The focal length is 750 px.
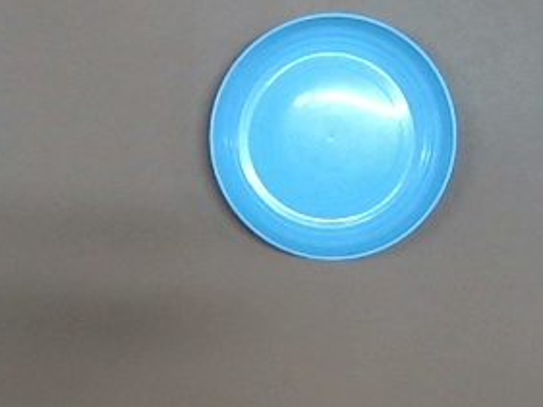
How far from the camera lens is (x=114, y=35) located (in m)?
0.608

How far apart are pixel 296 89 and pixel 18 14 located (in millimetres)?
237

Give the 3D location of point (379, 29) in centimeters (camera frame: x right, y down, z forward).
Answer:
(8.6, -13.8, 59.2)

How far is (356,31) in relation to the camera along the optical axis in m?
0.596

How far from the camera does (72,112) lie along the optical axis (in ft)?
2.017

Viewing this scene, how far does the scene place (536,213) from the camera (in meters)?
0.627

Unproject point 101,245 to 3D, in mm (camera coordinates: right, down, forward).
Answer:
(-143, 36, 627)

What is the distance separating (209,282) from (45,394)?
6.77 inches

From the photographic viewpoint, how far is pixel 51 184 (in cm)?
62.1

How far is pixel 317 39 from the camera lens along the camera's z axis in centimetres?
60.0

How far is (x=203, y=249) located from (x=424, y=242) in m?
0.184

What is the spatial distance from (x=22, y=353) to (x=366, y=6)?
410mm

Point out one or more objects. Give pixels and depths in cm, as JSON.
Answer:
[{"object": "blue plate", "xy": [331, 134], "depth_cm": 61.4}]

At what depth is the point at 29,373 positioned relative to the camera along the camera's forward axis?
2.092 feet

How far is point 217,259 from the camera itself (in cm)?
62.9
